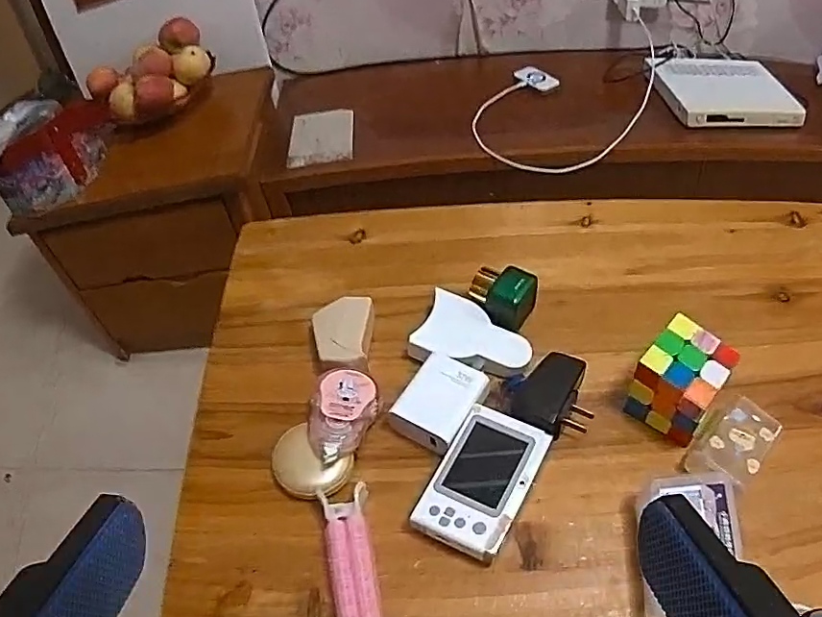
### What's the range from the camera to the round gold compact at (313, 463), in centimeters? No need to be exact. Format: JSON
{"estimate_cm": 37}

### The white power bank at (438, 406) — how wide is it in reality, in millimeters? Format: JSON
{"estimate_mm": 43}

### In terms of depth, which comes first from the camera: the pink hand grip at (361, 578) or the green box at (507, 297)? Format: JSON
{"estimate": "pink hand grip"}

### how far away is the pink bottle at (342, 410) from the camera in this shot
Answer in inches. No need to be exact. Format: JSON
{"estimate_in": 15}

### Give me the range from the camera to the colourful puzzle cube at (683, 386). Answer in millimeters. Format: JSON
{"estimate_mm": 329}

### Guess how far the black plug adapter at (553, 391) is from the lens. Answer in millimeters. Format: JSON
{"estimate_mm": 374}

